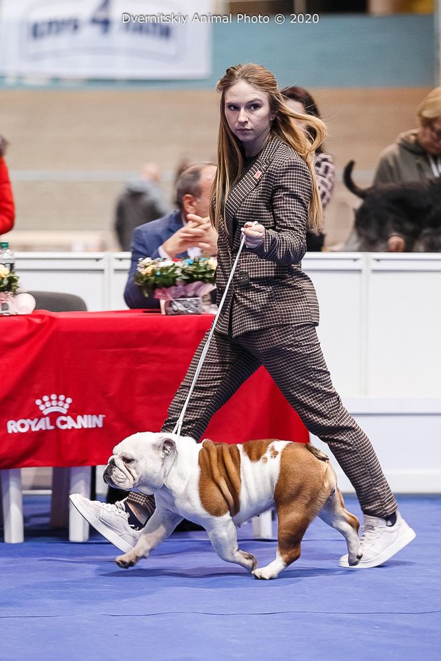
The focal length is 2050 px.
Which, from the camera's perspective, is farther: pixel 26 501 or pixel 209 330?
pixel 26 501

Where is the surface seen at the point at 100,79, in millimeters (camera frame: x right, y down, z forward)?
(-1109, -2321, 18906)

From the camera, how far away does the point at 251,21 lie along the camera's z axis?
50.7 ft

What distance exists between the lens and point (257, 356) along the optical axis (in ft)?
24.8

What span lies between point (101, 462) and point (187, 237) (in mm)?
1292

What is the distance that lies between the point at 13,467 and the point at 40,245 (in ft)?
22.5

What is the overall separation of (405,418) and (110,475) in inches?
174

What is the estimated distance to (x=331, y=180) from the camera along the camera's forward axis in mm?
11477

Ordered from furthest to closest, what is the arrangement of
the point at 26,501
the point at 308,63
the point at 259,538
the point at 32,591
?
the point at 308,63
the point at 26,501
the point at 259,538
the point at 32,591

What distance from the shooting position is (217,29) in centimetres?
1600

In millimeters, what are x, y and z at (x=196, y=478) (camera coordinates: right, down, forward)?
(-84, 514, 7105)

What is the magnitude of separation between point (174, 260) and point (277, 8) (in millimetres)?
7235

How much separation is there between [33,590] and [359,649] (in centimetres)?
166

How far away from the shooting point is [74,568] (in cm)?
784

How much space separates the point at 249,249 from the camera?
7.26 meters

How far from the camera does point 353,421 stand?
7.73 metres

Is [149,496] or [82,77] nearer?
[149,496]

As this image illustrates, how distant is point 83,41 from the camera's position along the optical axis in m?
18.2

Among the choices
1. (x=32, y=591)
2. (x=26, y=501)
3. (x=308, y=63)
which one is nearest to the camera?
(x=32, y=591)

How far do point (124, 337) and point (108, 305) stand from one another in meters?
2.92

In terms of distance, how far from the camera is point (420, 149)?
1206 centimetres

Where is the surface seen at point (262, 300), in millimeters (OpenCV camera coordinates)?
(151, -107, 7367)

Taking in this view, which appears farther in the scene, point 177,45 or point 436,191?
point 177,45
